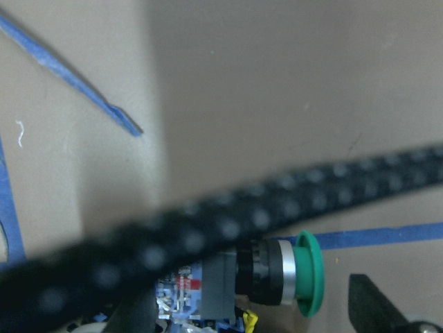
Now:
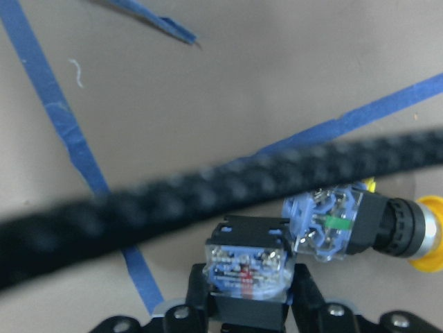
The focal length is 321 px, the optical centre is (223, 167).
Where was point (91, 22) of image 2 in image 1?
[46, 93]
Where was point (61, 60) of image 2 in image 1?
[9, 118]
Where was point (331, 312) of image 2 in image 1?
on the gripper
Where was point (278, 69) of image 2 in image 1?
[212, 182]
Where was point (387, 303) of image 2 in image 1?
out of view
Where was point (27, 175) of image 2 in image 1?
out of view
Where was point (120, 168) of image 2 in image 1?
[37, 226]
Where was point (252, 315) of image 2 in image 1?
out of view
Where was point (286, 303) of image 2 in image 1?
out of view
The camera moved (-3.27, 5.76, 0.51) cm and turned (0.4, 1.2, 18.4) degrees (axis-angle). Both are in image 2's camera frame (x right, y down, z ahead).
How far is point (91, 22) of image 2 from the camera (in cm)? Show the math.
In image 1: (46, 93)
Lens distortion: small
Without the rotation = (46, 93) rotated by (-0.4, -1.2, -18.4) degrees = (23, 156)
Parallax in y = 156 - 22 = 134 px
Pixels from centre = 156 - 167 = -11 px
Depth = (focal length * move down - pixels from centre * move ahead) / parallax = (321 * 5.76 - (-11) * 0.51) / 134 = (1848.96 - (-5.61)) / 134 = 1854.57 / 134 = 13.8 cm
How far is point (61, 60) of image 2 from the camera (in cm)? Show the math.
In image 1: (9, 118)
Lens distortion: small
Without the rotation = (9, 118) rotated by (-0.4, -1.2, -18.4) degrees = (-5, 192)
Parallax in y = 192 - 60 = 132 px
Pixels from centre = 192 - 167 = 25 px
Depth = (focal length * move down - pixels from centre * move ahead) / parallax = (321 * 5.76 - 25 * 0.51) / 132 = (1848.96 - 12.75) / 132 = 1836.21 / 132 = 13.9 cm
